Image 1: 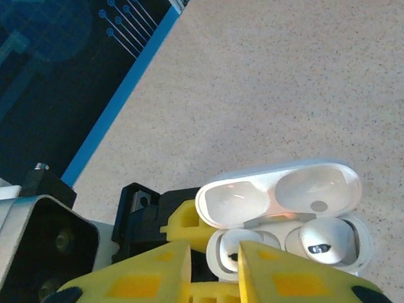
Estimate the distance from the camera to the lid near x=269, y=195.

107 millimeters

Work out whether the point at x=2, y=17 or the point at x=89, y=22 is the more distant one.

The point at x=89, y=22

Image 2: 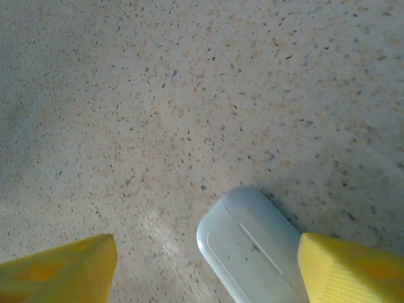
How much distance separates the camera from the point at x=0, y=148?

287 millimeters

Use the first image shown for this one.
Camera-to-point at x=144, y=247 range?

147 millimeters

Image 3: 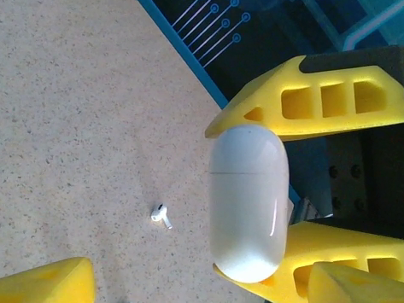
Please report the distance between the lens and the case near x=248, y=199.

83 millimeters

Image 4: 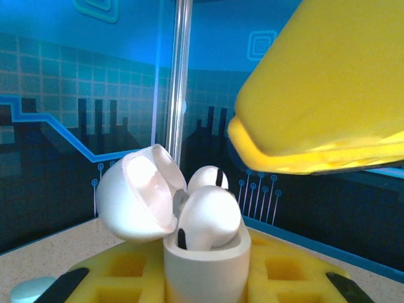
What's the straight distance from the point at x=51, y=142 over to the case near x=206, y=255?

582 millimeters

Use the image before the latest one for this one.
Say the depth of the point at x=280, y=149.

90 millimeters

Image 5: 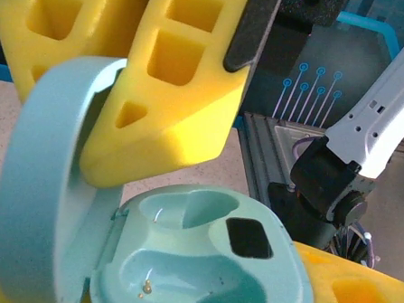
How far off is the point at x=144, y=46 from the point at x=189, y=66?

11 millimeters

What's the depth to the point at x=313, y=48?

650 millimeters

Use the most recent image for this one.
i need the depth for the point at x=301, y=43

120 millimeters

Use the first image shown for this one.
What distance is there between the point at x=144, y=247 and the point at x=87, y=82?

652 millimeters

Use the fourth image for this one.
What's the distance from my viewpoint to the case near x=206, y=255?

54 millimeters

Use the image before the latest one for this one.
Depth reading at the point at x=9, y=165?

481 millimeters

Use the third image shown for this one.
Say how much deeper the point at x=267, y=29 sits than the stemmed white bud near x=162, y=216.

238 millimeters

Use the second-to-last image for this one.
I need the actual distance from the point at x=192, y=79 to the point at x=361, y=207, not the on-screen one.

570 millimeters

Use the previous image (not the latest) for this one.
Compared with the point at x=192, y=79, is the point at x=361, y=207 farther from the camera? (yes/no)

No

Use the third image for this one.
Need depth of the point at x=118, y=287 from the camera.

321 millimeters

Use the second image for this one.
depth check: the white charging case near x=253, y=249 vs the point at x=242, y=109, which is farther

The point at x=242, y=109

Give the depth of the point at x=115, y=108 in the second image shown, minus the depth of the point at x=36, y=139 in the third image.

-144 millimeters

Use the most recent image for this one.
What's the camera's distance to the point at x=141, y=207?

83 millimeters

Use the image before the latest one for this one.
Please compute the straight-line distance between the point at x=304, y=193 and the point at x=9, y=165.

657 millimeters

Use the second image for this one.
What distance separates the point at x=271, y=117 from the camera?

132 millimeters

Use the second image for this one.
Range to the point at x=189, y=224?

150 millimeters

